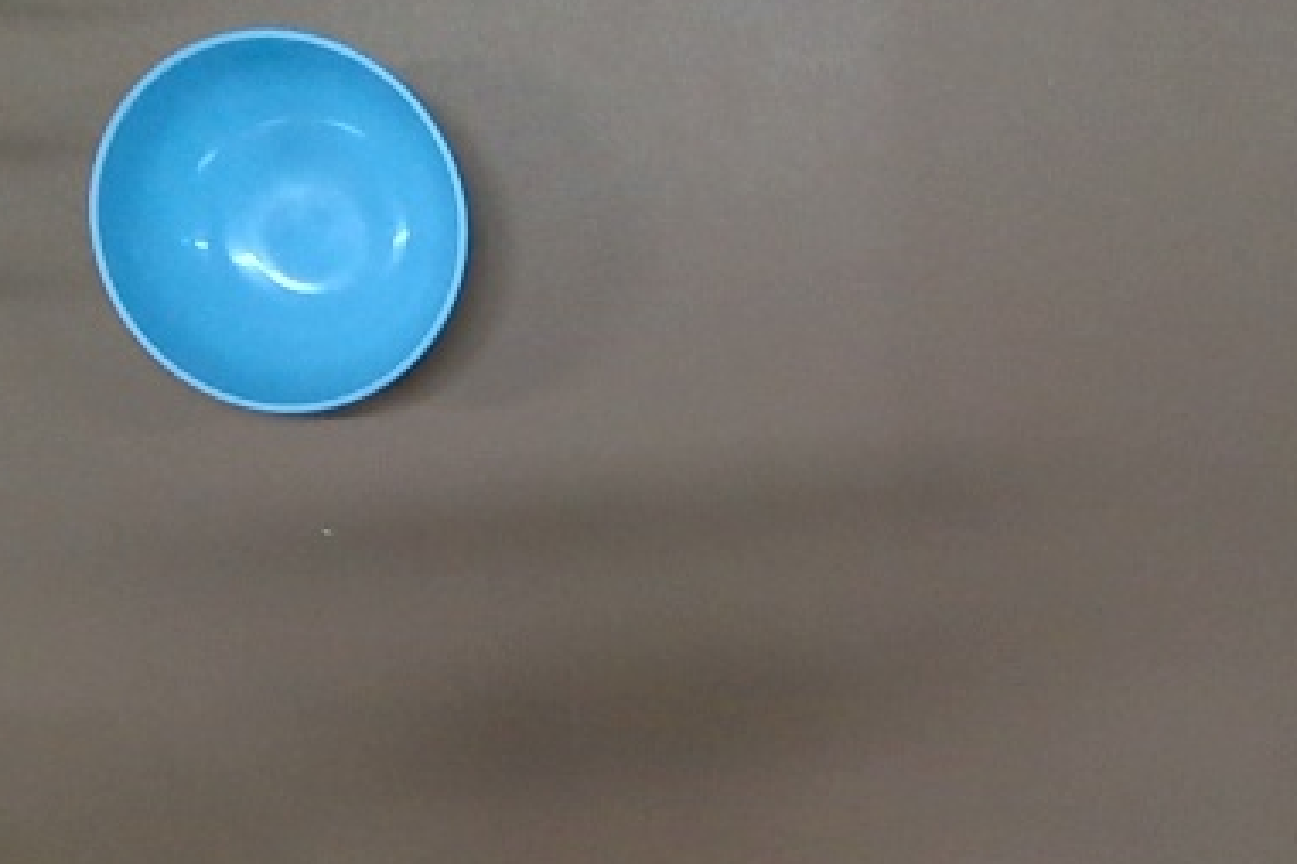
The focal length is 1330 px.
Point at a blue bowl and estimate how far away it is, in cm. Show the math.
Position in the image: (274, 189)
Endpoints: (278, 32), (278, 411)
Size in the image = 411 - 32 = 379 px
Real size ≈ 13.5 cm
Depth = focal length × real size / size in the image = 1330 × 13.5 / 379 = 47.4 cm
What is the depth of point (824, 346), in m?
0.541
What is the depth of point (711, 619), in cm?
56.6
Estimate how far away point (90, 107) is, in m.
0.509
